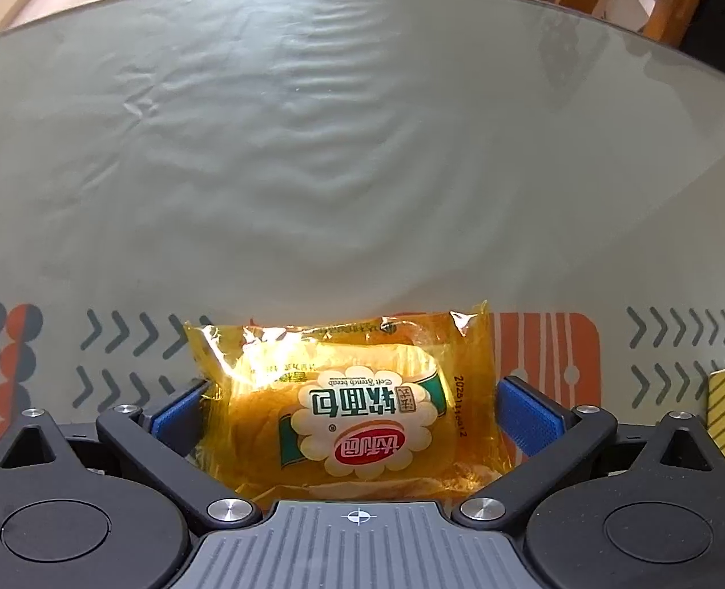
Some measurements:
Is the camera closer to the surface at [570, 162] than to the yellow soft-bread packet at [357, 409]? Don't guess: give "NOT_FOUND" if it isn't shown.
No.

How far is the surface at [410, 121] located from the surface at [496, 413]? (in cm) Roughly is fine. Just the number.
14

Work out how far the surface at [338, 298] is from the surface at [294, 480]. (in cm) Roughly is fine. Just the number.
8

